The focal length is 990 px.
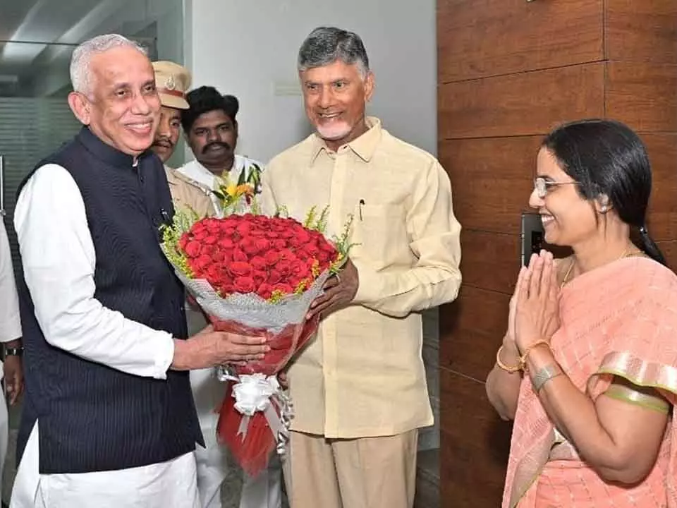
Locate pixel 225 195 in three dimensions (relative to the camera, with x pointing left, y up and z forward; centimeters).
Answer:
(31, 16, 271)

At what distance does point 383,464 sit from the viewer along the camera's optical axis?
9.74 ft

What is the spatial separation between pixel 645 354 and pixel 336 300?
1020 millimetres

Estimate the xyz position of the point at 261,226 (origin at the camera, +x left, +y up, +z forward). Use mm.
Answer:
(186, 65, 2395)

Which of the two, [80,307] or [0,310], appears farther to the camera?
[0,310]

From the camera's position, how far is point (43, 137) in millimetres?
5647

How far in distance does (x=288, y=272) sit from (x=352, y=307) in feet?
2.30

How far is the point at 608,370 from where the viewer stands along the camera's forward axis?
76.3 inches

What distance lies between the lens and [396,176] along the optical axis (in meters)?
3.03

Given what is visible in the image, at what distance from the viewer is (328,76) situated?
3.01 meters

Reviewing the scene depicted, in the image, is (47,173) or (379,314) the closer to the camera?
(47,173)

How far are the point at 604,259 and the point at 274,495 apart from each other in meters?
2.45

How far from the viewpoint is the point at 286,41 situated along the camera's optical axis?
18.4 ft

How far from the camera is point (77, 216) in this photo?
2.33m

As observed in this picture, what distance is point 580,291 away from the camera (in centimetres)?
211

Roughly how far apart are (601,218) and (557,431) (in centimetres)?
46

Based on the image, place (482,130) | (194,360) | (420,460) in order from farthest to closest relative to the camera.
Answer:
(420,460)
(482,130)
(194,360)

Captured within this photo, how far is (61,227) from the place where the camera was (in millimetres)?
2305

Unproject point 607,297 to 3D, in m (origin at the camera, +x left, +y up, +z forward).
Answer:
(-0.55, -0.09, 2.05)

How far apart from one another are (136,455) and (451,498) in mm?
2091

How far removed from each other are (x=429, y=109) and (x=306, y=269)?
3.51 meters

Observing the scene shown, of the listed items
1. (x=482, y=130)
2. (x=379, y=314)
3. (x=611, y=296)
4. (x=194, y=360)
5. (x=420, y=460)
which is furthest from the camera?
(x=420, y=460)

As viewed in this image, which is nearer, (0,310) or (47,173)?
(47,173)
